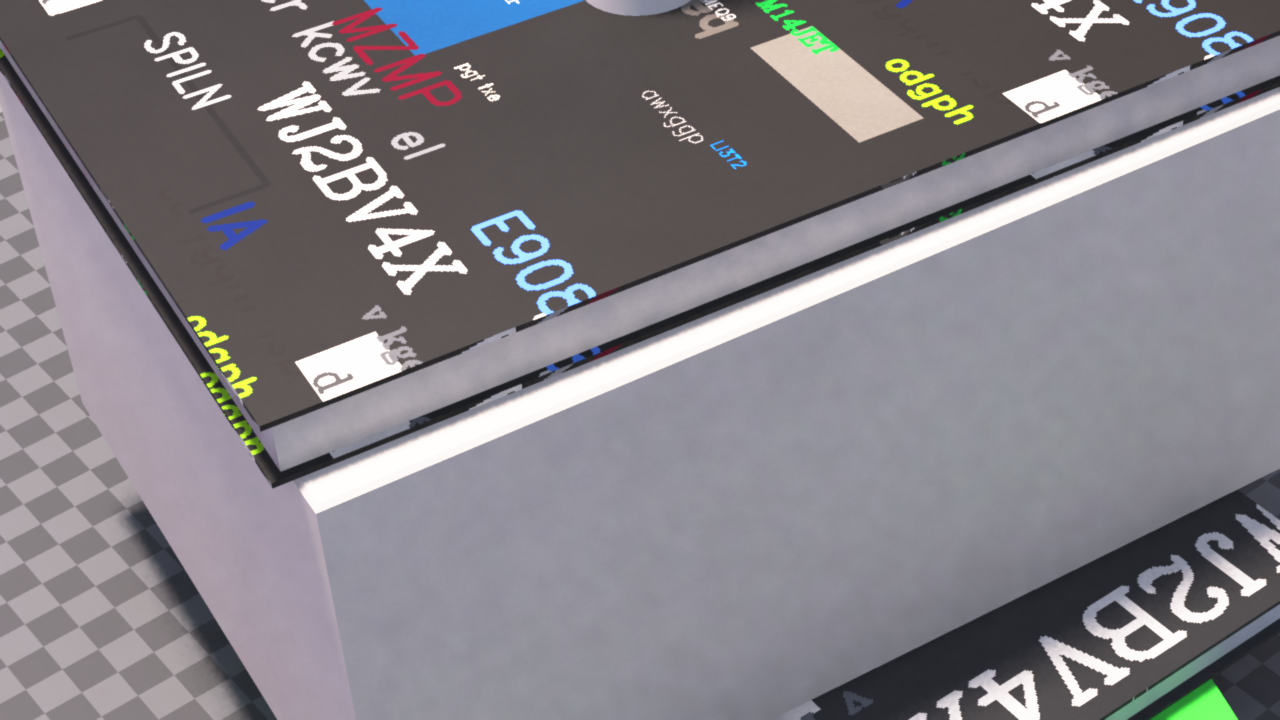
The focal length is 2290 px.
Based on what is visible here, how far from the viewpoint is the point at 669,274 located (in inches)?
13.14

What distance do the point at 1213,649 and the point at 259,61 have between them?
0.198 meters

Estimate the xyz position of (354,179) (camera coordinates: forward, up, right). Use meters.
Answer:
(0.351, 0.028, -0.044)

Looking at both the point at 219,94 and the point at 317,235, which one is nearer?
the point at 317,235

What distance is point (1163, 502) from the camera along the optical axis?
424mm

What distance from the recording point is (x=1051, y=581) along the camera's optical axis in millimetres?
420

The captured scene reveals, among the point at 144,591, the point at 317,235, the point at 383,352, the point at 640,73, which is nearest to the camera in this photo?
the point at 383,352

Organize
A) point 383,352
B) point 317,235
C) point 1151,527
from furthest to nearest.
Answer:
point 1151,527, point 317,235, point 383,352

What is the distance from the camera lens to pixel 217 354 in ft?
1.051

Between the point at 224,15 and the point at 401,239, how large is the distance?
0.074 metres

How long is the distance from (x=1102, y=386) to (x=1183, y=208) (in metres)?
0.035

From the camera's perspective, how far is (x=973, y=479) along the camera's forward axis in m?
0.388

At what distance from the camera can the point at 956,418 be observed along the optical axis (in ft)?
1.235

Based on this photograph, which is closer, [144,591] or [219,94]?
[219,94]

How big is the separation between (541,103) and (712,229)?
0.044 m

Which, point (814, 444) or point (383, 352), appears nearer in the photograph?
point (383, 352)

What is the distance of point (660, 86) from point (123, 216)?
87 millimetres

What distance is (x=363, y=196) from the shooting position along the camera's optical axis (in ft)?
1.140

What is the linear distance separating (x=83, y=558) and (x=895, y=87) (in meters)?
0.216

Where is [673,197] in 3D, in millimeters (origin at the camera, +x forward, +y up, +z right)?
(344, 24, 5)

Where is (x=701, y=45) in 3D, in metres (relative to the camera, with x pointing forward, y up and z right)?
(0.375, 0.052, 0.010)

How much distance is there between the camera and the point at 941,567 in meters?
0.398

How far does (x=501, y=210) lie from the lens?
1.126 ft
